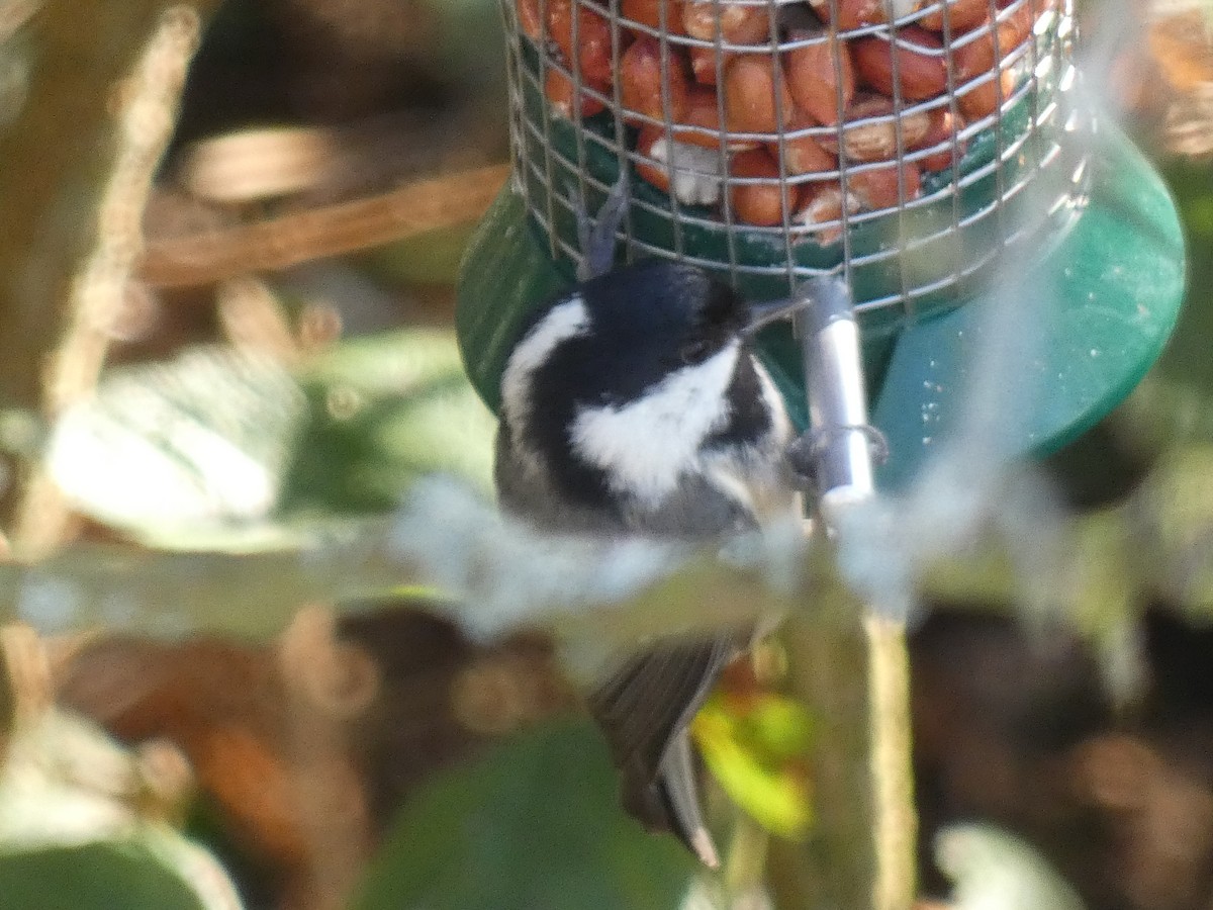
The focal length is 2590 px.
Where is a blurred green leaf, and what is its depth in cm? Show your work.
Pixel: (272, 442)
Edges: (54, 471), (486, 408)
Apparent size = sqrt((486 - 54)^2 + (471 - 408)^2) = 437 px
True size: about 7.3 cm
Depth = focal length * true size / apparent size = 2590 * 7.3 / 437 = 43.3 cm
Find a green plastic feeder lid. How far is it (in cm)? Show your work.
Pixel: (929, 347)
Edges: (456, 323), (1178, 310)
Apparent size = sqrt((1178 - 456)^2 + (323 - 310)^2) = 722 px
True size: about 10.6 cm
Depth = focal length * true size / apparent size = 2590 * 10.6 / 722 = 38.0 cm
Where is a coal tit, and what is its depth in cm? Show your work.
Pixel: (647, 465)
Edges: (637, 266), (700, 857)
Apparent size = sqrt((700 - 637)^2 + (857 - 266)^2) = 594 px
True size: about 8.9 cm
Depth = focal length * true size / apparent size = 2590 * 8.9 / 594 = 38.8 cm
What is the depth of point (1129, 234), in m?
0.385
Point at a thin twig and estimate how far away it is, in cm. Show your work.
Pixel: (109, 253)
Edges: (26, 553), (182, 5)
Apparent size = sqrt((182 - 26)^2 + (553 - 5)^2) = 570 px
True size: about 10.1 cm
Depth = focal length * true size / apparent size = 2590 * 10.1 / 570 = 45.9 cm
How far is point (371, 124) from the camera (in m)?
0.630
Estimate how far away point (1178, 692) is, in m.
0.536
